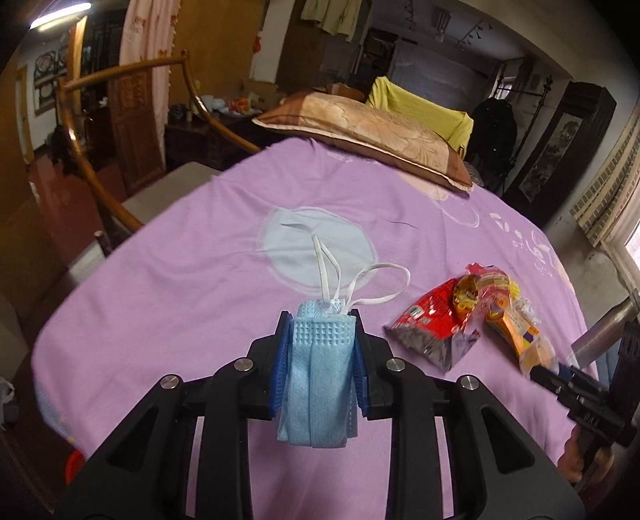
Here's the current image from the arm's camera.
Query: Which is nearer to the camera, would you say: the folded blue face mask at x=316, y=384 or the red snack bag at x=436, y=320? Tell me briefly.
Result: The folded blue face mask is the nearer one.
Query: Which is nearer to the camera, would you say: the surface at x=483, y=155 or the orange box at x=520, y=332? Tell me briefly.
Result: The orange box at x=520, y=332 is the nearer one.
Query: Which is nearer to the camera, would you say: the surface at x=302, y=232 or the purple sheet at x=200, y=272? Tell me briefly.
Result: The purple sheet at x=200, y=272 is the nearer one.
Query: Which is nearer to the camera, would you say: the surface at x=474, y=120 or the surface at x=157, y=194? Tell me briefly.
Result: The surface at x=157, y=194 is the nearer one.
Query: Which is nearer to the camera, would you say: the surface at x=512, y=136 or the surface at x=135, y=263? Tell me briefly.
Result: The surface at x=135, y=263 is the nearer one.
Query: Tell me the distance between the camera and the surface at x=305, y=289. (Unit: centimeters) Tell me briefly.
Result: 25.8 centimetres, roughly.
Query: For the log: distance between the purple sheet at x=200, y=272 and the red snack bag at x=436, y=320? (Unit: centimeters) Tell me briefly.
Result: It comes to 24.2 centimetres.
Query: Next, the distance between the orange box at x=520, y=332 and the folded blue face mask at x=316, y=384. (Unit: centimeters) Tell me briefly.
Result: Looks like 35.5 centimetres.
